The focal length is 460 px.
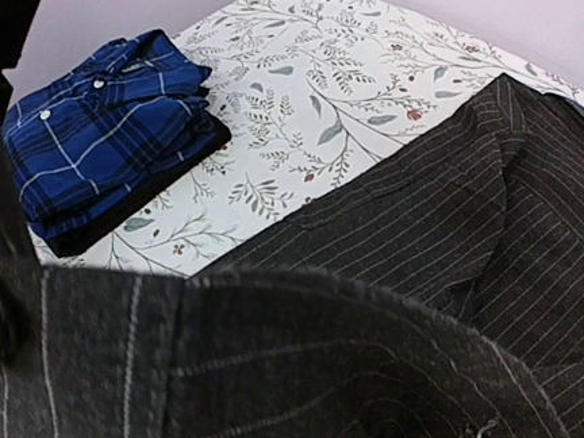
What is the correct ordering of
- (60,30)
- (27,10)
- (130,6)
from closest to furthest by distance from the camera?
(27,10) → (60,30) → (130,6)

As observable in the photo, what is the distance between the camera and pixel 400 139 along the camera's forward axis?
1.434 feet

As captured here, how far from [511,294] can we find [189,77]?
1.228 ft

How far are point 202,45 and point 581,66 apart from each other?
1.626ft

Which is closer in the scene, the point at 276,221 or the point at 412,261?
the point at 412,261

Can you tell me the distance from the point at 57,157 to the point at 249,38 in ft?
1.02

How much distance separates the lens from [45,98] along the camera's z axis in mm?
520

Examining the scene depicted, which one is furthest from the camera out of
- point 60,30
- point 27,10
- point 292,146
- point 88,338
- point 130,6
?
point 130,6

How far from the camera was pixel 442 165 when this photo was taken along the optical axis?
1.223ft

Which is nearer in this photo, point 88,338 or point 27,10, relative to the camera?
point 88,338

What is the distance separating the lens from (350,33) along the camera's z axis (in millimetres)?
563

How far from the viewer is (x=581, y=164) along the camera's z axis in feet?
1.20

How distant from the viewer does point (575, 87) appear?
444 mm

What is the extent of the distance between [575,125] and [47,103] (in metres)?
0.58

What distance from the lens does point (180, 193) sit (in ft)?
1.46

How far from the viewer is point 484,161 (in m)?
0.35

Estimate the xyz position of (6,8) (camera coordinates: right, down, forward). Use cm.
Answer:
(-7.8, -5.8, 10.1)

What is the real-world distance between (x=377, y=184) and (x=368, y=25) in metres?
0.29

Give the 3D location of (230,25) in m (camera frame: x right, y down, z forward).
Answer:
(-0.088, -0.283, 0.629)

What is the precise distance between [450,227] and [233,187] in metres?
0.20

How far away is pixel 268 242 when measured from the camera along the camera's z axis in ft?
1.24

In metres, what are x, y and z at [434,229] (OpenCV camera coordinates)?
(0.111, 0.008, 0.347)

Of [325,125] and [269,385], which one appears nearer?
[269,385]
